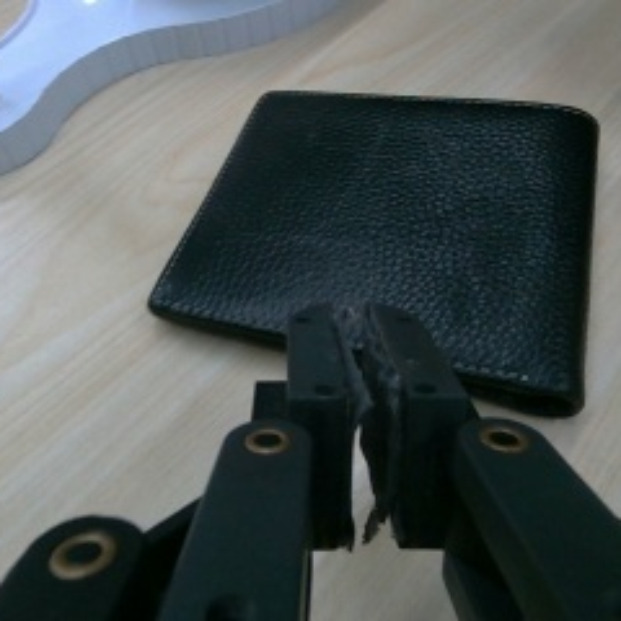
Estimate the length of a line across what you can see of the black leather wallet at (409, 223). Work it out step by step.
True span ≈ 11.3 cm
Endpoints: (218, 174), (588, 270)
Span in pixels = √((588 - 218)² + (270 - 174)²) = 382 px
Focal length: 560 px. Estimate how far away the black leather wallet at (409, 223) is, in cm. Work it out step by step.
Depth = focal length × true span / span in pixels = 560 × 11.3 / 382 = 16.6 cm
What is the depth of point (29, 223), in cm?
19.1
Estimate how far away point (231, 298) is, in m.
0.15
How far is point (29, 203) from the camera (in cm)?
19.7
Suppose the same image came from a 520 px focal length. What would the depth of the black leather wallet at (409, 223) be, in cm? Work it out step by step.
Depth = focal length × true span / span in pixels = 520 × 11.3 / 382 = 15.4 cm
